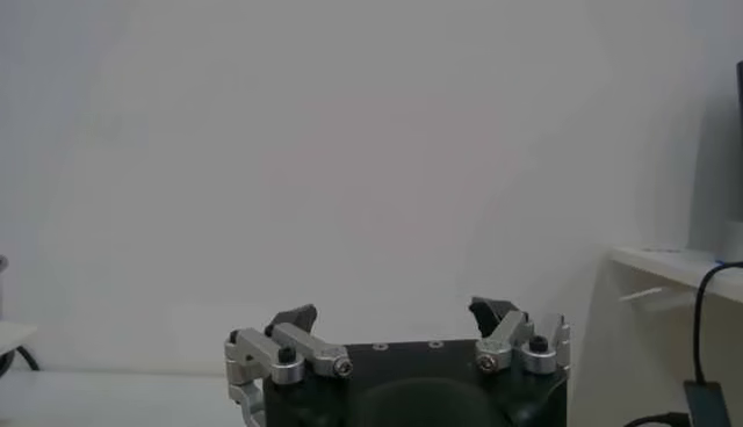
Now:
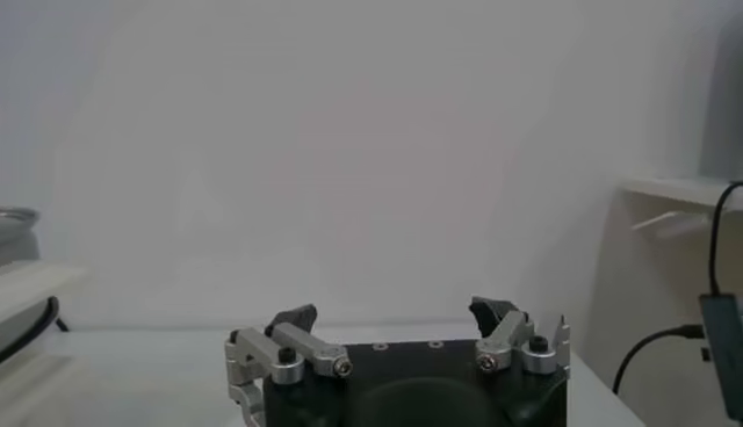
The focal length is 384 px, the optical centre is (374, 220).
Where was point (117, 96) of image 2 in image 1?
[117, 140]
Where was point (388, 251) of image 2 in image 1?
[371, 307]
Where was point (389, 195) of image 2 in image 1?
[375, 251]
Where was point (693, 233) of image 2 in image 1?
[681, 309]
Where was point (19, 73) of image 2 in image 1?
[27, 114]
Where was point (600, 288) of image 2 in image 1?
[588, 358]
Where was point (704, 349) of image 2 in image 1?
out of view
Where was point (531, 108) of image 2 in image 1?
[519, 174]
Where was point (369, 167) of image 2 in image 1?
[357, 223]
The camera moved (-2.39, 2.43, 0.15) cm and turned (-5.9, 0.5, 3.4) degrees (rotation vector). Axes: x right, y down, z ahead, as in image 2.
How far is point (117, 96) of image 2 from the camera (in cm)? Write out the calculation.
Match in image 1: (117, 140)
Lens distortion: small
Without the rotation = (117, 140) rotated by (5.9, -0.5, -3.4) degrees = (100, 113)
Shift in x = 100 - 117 = -17 px
Pixels from centre = 100 - 374 = -274 px
Depth = (focal length * move right - pixels from centre * move ahead) / shift = (384 * (-2.39) - (-274) * 0.15) / (-17) = (-917.76 - (-41.1)) / (-17) = -876.66 / (-17) = 51.6 cm
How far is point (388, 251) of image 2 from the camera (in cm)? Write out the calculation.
Match in image 1: (371, 307)
Lens distortion: small
Without the rotation = (371, 307) rotated by (5.9, -0.5, -3.4) degrees = (372, 266)
Shift in x = 372 - 388 = -16 px
Pixels from centre = 372 - 374 = -2 px
Depth = (focal length * move right - pixels from centre * move ahead) / shift = (384 * (-2.39) - (-2) * 0.15) / (-16) = (-917.76 - (-0.3)) / (-16) = -917.46 / (-16) = 57.3 cm
